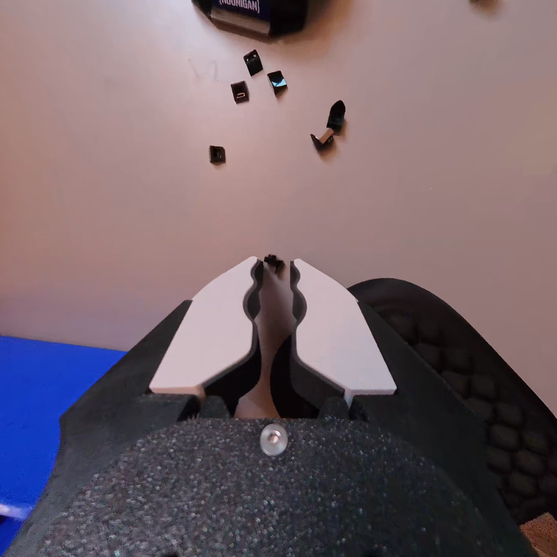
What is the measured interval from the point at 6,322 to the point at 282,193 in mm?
229

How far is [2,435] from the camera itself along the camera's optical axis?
3.50 inches

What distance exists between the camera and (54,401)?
111 mm

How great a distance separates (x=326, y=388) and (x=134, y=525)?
4.7 centimetres

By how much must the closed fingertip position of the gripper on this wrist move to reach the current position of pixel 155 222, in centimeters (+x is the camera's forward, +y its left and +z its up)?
(0.8, 7.8, 2.7)

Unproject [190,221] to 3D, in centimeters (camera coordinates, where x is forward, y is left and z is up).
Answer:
(14.9, 5.6, 3.6)

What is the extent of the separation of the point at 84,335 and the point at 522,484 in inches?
11.79

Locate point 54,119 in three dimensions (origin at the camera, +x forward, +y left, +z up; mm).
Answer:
(145, 139, 99)

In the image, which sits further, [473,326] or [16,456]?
[473,326]

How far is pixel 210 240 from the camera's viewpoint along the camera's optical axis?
150 millimetres

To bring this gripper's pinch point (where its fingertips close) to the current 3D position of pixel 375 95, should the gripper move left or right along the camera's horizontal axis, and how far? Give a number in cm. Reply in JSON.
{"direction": "right", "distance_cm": 5.3}

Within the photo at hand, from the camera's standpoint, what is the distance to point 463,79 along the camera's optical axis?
0.390 feet

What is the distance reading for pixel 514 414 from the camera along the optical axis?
0.427 ft

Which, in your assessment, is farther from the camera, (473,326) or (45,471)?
(473,326)

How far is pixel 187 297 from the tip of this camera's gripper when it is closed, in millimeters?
67

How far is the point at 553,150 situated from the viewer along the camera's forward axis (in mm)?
120

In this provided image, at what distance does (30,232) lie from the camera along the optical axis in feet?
0.53

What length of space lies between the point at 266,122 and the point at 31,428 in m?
0.18

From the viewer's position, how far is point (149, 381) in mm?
64

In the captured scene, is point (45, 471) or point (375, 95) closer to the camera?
point (45, 471)

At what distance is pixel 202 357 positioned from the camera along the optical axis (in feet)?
0.23

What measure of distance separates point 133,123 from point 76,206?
6.6cm

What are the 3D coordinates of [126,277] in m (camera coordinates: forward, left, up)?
(0.161, 0.105, 0.001)

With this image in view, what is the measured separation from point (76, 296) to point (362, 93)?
0.23 meters

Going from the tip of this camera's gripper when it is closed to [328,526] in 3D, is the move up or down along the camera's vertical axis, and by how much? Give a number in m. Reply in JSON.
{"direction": "down", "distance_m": 0.050}
